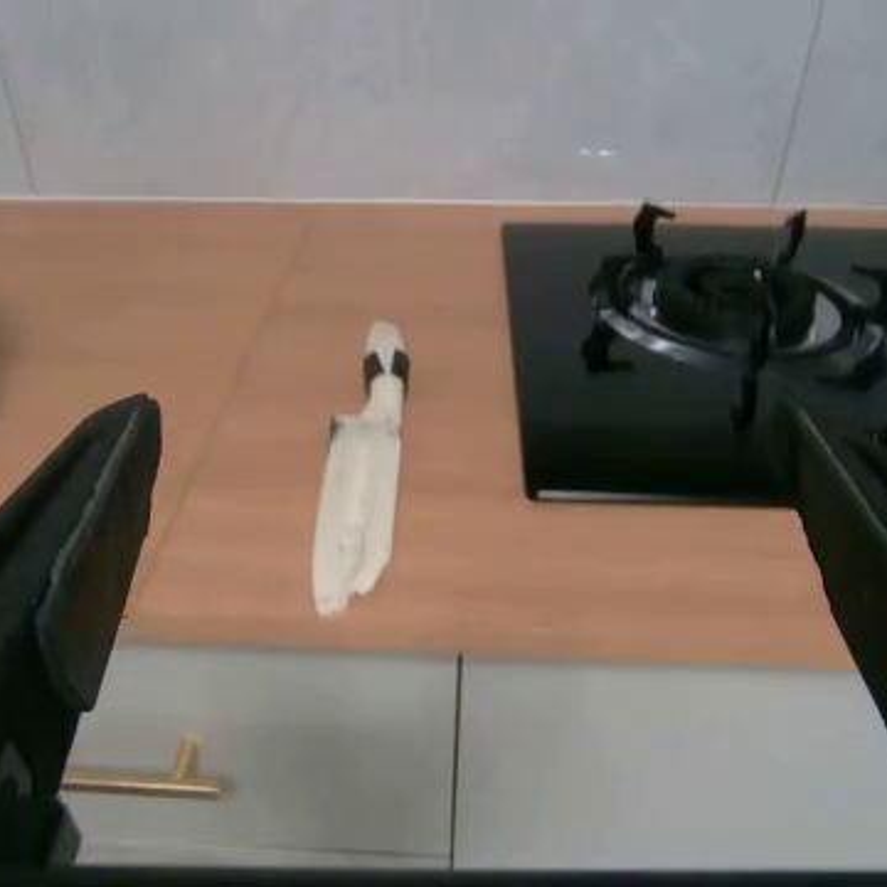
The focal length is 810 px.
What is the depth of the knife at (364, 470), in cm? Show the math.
Physical size ≈ 4.0 cm
Edges: (326, 465), (400, 475)
Apparent size = sqrt((400 - 326)^2 + (475 - 465)^2) = 75 px
Distance = focal length * physical size / apparent size = 810 * 4.0 / 75 = 43.2 cm
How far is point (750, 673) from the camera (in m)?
0.401
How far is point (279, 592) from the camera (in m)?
0.394
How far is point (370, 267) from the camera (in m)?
0.681
